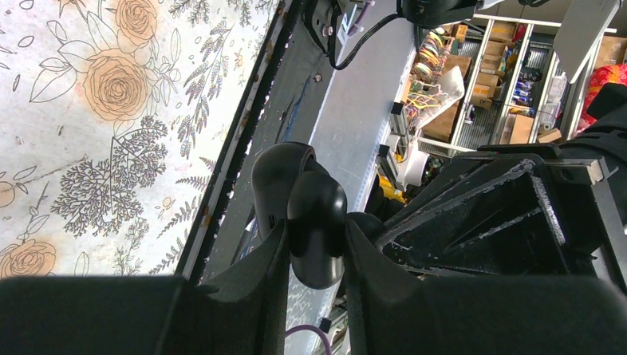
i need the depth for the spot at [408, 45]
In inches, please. 31.5 inches
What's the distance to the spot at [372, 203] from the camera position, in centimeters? 109.4 centimeters
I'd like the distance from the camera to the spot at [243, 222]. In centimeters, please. 36.1 centimeters
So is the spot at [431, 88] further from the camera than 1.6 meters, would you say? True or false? true
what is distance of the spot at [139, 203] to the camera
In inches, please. 9.3 inches
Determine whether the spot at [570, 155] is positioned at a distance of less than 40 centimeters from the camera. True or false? true
